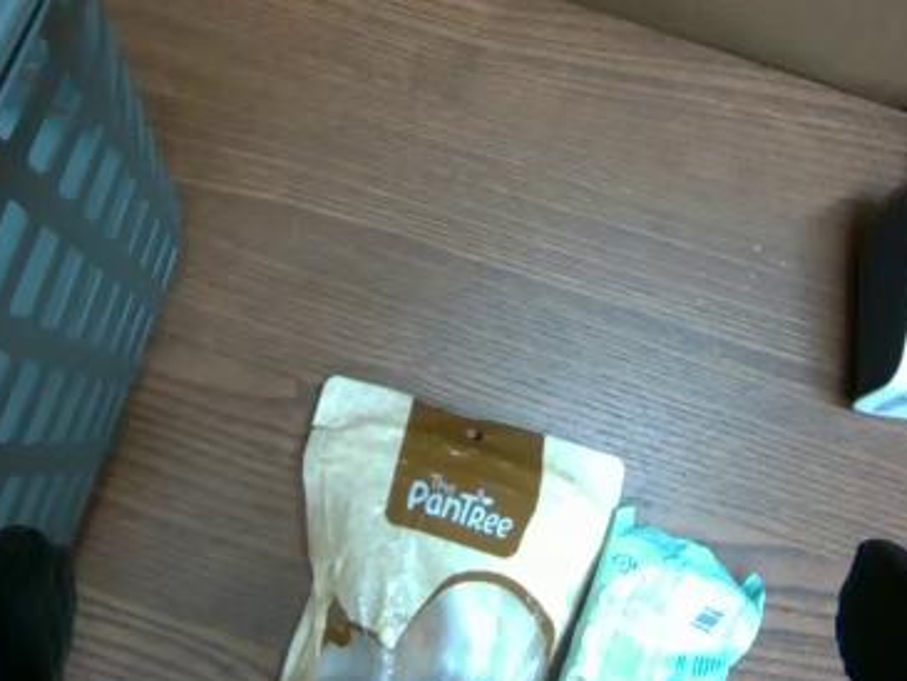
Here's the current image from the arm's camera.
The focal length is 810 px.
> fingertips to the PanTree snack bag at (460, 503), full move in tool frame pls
0.5 centimetres to the right, 17.7 centimetres down, 21.7 centimetres forward
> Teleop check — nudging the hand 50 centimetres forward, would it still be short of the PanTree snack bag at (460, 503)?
No
